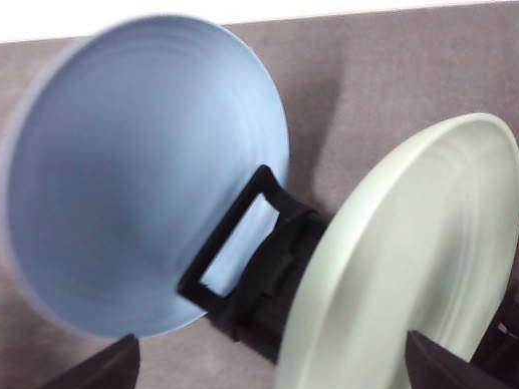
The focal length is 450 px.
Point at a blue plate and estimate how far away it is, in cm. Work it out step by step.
Position in the image: (138, 139)
Edge pixels: (46, 315), (223, 28)
Apparent span = sqrt((223 - 46)^2 + (315 - 28)^2) = 337 px
Physical span ≈ 19.0 cm
Depth = focal length * physical span / apparent span = 450 * 19.0 / 337 = 25.4 cm
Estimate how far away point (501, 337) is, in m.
0.28
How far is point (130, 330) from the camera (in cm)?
29.5
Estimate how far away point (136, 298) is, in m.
0.30
